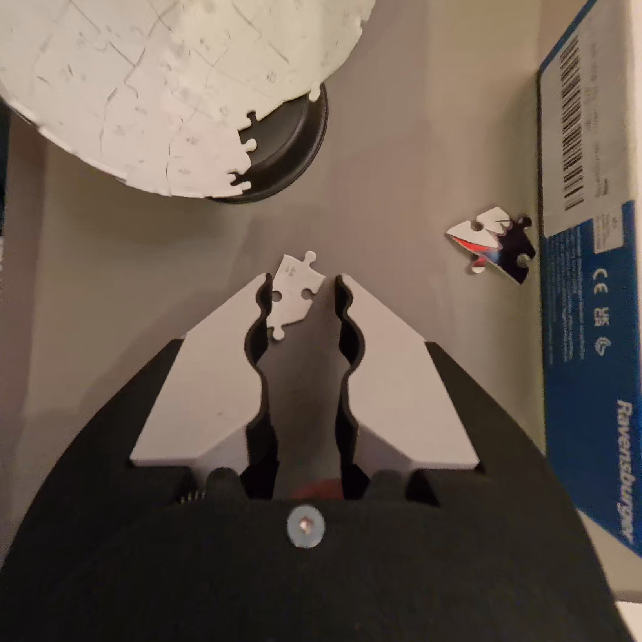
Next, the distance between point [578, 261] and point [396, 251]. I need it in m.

It comes to 0.069 meters.

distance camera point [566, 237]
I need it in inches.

Somewhere near 5.2 inches.

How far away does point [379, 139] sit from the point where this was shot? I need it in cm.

Its depth is about 15.5 centimeters.

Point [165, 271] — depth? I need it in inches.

It's about 6.3 inches away.

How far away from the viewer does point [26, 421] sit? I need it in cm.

16.2 centimeters.

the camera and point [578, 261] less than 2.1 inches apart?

No

